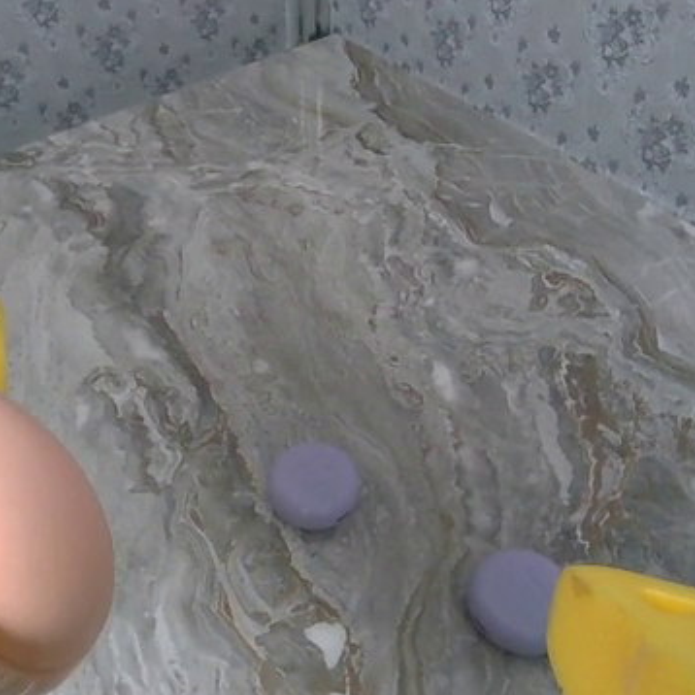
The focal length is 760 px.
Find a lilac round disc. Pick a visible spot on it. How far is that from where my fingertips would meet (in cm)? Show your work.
Where the fingertips would meet: at (248, 609), depth ~ 9.4 cm
Lilac round disc: at (311, 482), depth ~ 40.2 cm
Ahead = object depth - fingertip depth = 40.2 - 9.4 = 30.8 cm
Right of the fingertips ~ 3.6 cm
Down from the fingertips ~ 5.0 cm
Total distance = sqrt(ahead**2 + right**2 + down**2) = sqrt(30.8**2 + 3.6**2 + 5.0**2) = 31.4 cm
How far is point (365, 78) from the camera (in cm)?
74.7
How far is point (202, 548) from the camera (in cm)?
39.8
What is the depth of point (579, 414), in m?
0.442
